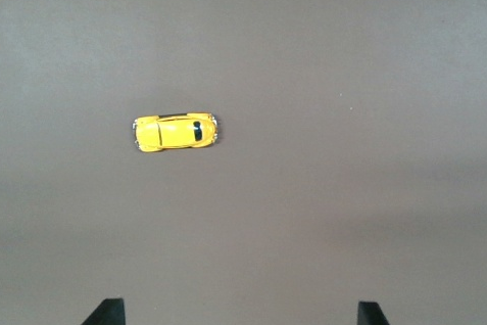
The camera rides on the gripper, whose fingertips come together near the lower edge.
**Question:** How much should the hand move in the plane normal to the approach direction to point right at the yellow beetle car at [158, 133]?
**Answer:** 5.2 in to the left and 2.4 in up

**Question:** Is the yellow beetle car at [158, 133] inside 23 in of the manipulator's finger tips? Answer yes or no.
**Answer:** yes

